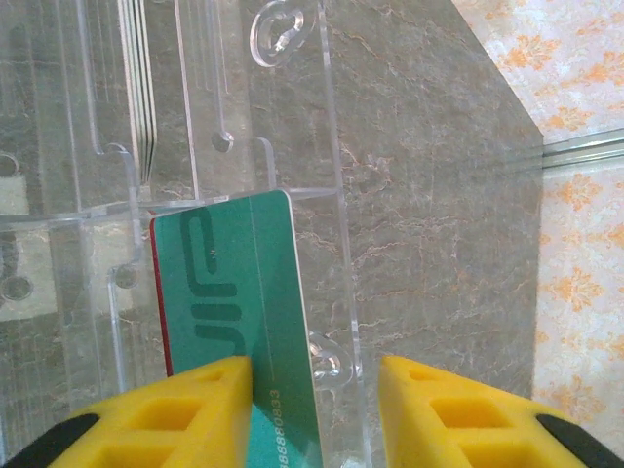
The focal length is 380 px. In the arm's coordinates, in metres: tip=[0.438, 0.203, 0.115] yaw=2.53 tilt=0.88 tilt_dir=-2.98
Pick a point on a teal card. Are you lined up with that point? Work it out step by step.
Teal card: pixel (239, 292)
Spot straight below the gripper: (170, 331)
Offset right in the image ≈ -0.016 m (measured in the arm's xy plane; from this camera angle, the point appears right of the landing spot)
Offset up in the image ≈ 0.019 m
Image right, in the arm's axes = (cos(yaw), sin(yaw)) = (cos(2.53), sin(2.53)) = (-0.819, 0.574)
Image up, in the arm's axes = (-sin(yaw), cos(yaw)) = (-0.574, -0.819)
Move = offset right · image right + offset up · image up = -0.016 · (-0.819, 0.574) + 0.019 · (-0.574, -0.819) = (0.002, -0.025) m
New position = tip + move = (0.438, 0.203) + (0.002, -0.025) = (0.440, 0.178) m
Distance to move = √(0.002² + (-0.025)²) = 0.025 m
Lined up (within 0.02 m)? 0.025 ≥ 0.02, so no
